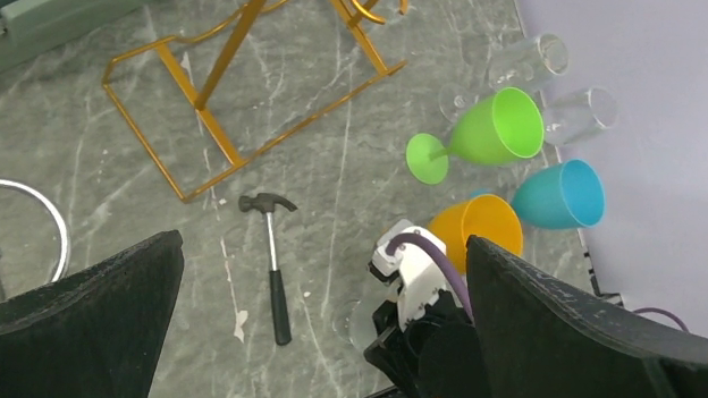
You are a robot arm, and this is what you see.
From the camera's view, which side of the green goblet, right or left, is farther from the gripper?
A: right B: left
A

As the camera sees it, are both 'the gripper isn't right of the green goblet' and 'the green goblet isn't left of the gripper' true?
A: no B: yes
B

